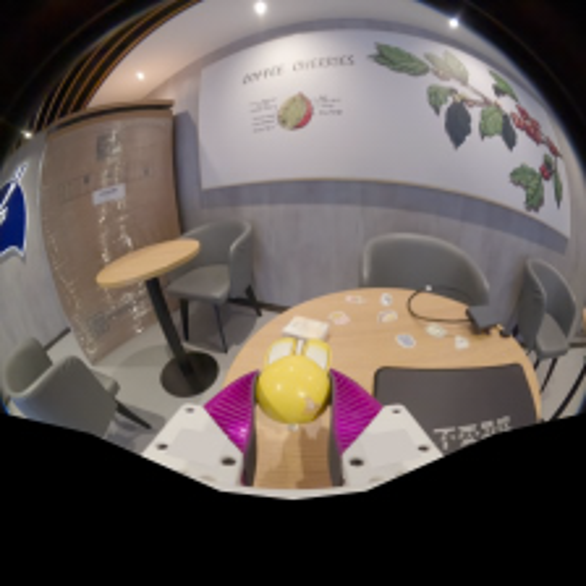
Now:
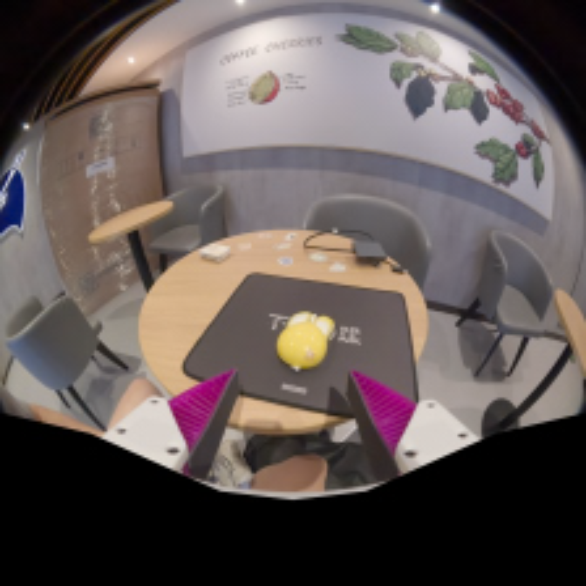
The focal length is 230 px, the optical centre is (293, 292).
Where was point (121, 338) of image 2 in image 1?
[140, 390]
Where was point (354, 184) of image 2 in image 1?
[398, 221]
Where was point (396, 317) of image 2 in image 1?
[524, 393]
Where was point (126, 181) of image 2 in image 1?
[139, 213]
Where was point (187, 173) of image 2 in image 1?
[207, 208]
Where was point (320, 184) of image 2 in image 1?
[361, 221]
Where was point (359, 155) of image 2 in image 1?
[402, 189]
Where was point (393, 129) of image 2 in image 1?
[436, 159]
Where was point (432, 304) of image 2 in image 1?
hidden
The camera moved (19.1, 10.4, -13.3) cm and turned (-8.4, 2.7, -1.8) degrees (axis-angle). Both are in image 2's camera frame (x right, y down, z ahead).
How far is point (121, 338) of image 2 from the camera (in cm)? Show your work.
Match in image 1: (140, 390)
Lens distortion: too large to triangulate
Estimated depth ≈ 133.2 cm
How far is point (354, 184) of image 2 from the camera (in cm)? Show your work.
Match in image 1: (398, 221)
Lens distortion: too large to triangulate
Estimated depth ≈ 129.0 cm
